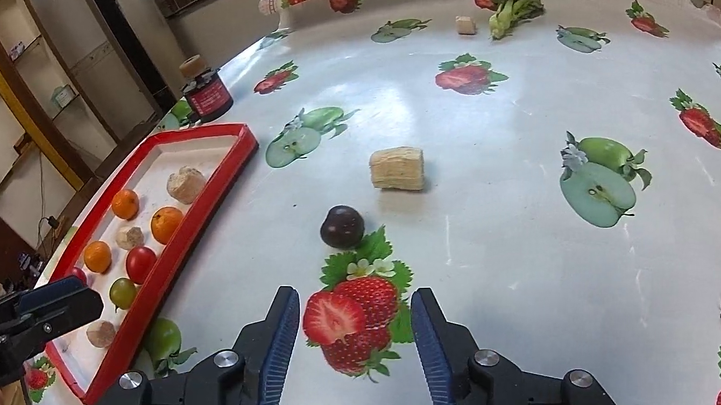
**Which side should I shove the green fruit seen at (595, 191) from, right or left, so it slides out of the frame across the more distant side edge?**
right

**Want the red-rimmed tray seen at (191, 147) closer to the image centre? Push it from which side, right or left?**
left

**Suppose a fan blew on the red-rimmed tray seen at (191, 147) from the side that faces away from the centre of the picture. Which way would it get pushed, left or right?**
right

